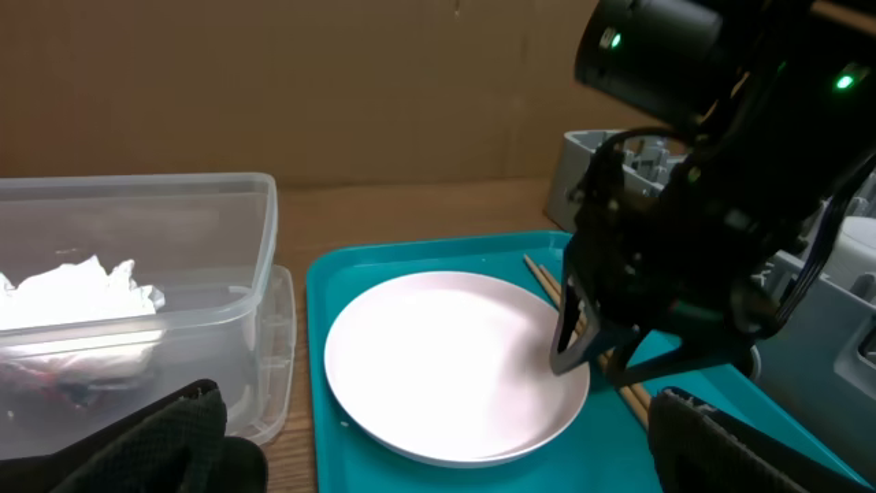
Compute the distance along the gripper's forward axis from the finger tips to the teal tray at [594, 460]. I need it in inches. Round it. about 5in
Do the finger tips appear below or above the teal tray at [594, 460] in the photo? above
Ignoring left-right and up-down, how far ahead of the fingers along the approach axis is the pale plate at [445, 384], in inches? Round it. about 7in
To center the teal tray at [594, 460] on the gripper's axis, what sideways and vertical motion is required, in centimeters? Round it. right 10cm, then down 16cm
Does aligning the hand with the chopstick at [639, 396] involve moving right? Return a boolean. true
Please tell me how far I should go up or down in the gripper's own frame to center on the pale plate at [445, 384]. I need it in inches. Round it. down 6in
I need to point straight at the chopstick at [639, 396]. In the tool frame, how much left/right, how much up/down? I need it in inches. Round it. right 6in, then down 6in
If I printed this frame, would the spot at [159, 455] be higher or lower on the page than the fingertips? lower
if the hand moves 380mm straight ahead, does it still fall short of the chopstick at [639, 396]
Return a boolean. false
